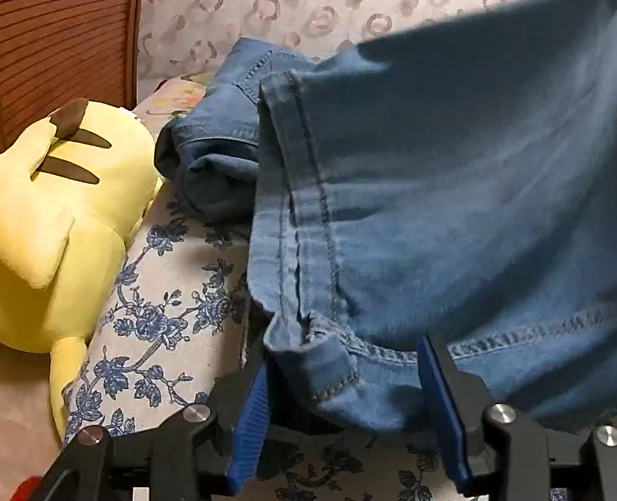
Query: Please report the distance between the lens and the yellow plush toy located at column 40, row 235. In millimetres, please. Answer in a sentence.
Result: From the lens, the yellow plush toy located at column 40, row 235 is about 314 mm away.
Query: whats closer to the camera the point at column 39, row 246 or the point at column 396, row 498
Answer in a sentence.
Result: Weighing the point at column 39, row 246 against the point at column 396, row 498 for camera distance, the nearer is the point at column 396, row 498.
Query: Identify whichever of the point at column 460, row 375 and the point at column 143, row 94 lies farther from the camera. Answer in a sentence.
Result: Of the point at column 460, row 375 and the point at column 143, row 94, the one with the larger depth is the point at column 143, row 94.
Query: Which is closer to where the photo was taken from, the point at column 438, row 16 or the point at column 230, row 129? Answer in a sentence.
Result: The point at column 438, row 16 and the point at column 230, row 129 differ in depth, and the closer of them is the point at column 230, row 129.
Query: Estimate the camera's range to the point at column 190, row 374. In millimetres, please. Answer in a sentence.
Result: The distance between the camera and the point at column 190, row 374 comes out to 162 mm.
